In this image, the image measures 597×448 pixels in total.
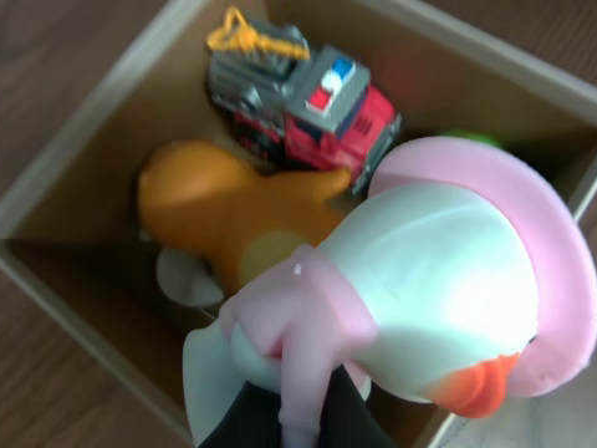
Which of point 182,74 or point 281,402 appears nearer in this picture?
point 281,402

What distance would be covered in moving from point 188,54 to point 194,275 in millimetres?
121

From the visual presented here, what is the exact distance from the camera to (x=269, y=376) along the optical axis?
7.5 centimetres

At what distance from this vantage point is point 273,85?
0.200 metres

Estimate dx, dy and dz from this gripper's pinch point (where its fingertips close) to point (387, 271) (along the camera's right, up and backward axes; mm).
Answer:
(23, 23, -1)

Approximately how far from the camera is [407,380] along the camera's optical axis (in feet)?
0.334

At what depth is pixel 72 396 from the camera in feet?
0.815

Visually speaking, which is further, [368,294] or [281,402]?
[368,294]

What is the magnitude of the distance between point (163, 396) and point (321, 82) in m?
0.151

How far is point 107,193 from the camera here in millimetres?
210

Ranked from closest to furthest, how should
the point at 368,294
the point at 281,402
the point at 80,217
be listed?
the point at 281,402
the point at 368,294
the point at 80,217

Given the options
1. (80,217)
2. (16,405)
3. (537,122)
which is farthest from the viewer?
(16,405)

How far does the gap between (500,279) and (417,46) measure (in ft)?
0.404

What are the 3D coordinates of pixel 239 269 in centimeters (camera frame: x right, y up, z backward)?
(-2.8, -2.1, -18.9)

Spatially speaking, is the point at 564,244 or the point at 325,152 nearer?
the point at 564,244

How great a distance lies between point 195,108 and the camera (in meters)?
0.229

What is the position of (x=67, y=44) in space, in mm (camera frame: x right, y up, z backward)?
(-183, 143, -315)

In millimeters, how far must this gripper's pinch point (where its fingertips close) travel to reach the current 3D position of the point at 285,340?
21

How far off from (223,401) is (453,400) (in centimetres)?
6.2

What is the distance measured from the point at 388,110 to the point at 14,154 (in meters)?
0.272

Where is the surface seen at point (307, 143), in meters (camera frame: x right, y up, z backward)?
(0.005, 0.042, -0.211)

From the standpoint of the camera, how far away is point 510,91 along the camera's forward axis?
0.175 m

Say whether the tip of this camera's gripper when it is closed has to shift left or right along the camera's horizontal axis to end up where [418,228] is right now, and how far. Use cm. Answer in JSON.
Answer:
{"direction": "right", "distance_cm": 3.2}

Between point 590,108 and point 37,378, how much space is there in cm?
33.0

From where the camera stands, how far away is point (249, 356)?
3.00 inches

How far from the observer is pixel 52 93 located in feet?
1.003

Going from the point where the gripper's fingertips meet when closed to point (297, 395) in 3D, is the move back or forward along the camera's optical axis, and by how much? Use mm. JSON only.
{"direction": "back", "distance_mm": 27}
